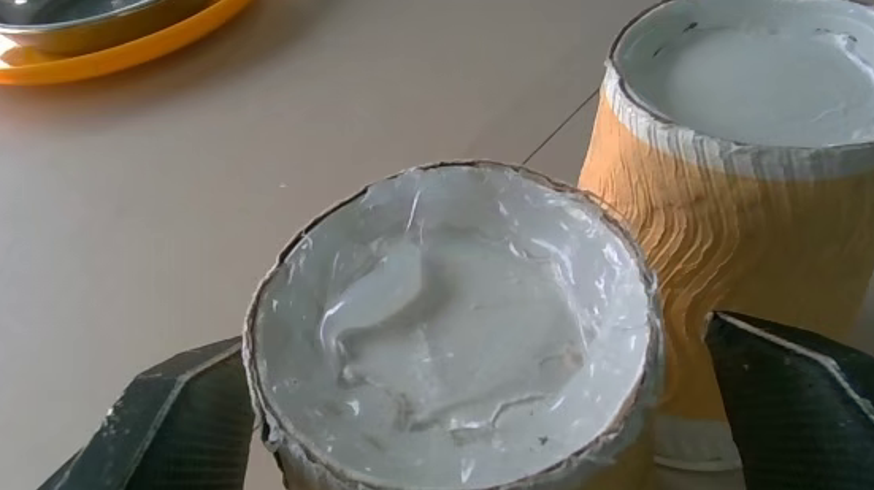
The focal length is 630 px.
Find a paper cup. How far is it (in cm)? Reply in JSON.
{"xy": [454, 336], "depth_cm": 8.5}
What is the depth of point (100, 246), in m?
0.23
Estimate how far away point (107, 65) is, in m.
0.31
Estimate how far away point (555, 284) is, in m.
0.09
